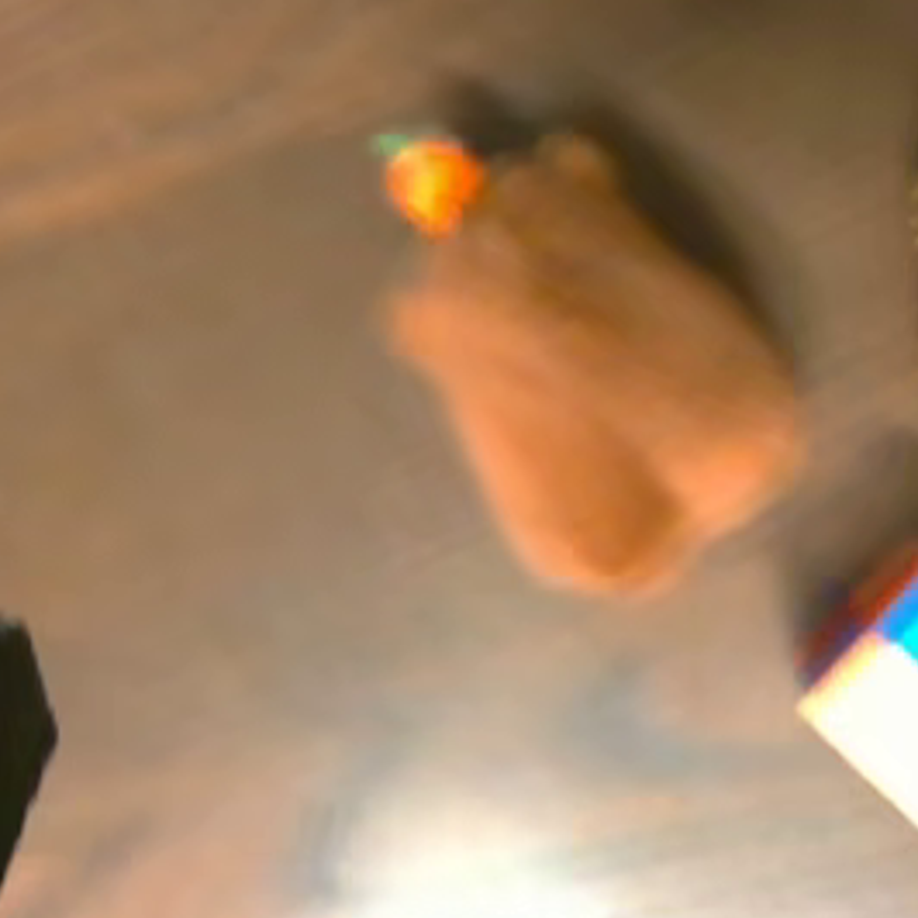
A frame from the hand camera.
Prompt: Let's figure out how wide the brown plush toy @ column 598, row 364 is.
Response: 7.1 cm

Prompt: Check the length of the brown plush toy @ column 598, row 364.
Response: 10.6 cm

